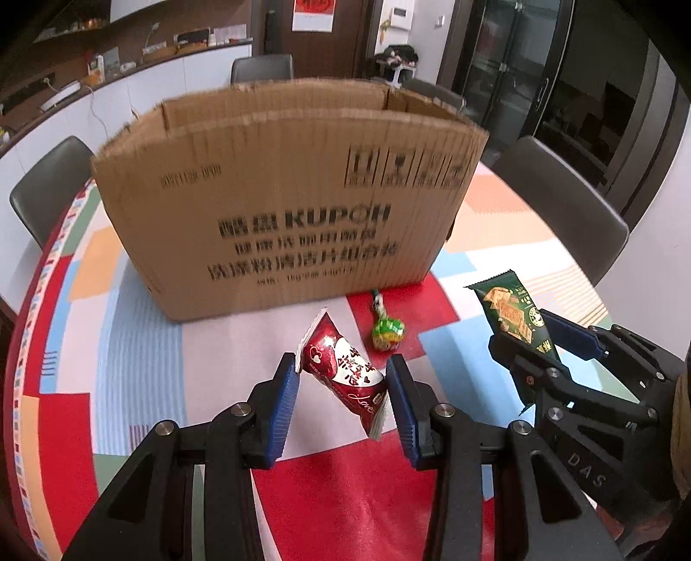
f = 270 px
**Question:** From where this photo was taken, how far away is the green lollipop at pixel 387,330 (cm)?
**Answer:** 18.9 centimetres

**Question:** What is the depth value of the spot at pixel 510,448 (cm)?
**Answer:** 5.7 centimetres

**Question:** For this image, determine the depth of the spot at pixel 426,427. Report lengths in cm.
**Answer:** 7.0 centimetres

**Question:** For the log: distance between the green lollipop at pixel 387,330 and the open cardboard box at pixel 293,207 (cm)?
**Answer:** 10.8 centimetres

**Question:** Give the depth of the open cardboard box at pixel 293,207 relative to the camera. Report lengths in cm.
**Answer:** 13.6 centimetres

**Question:** Need depth of the red wrapped candy at pixel 340,373 from the camera. Report lengths in cm.
**Answer:** 10.8 centimetres

**Question:** What depth does the camera see the spot at pixel 124,314 at (cm)?
**Answer:** 18.9 centimetres

